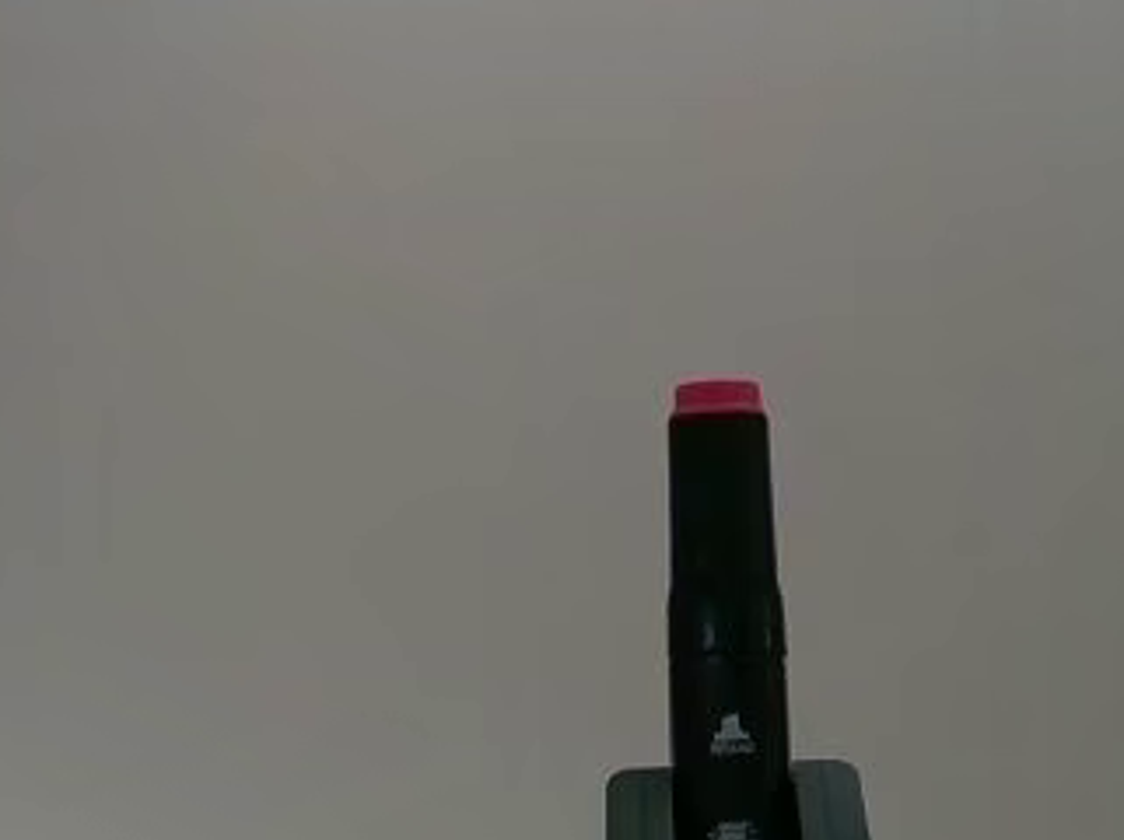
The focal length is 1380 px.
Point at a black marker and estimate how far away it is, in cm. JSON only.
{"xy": [726, 610], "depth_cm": 15.4}
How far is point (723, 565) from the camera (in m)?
0.155
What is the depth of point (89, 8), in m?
0.590
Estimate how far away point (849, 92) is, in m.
0.443
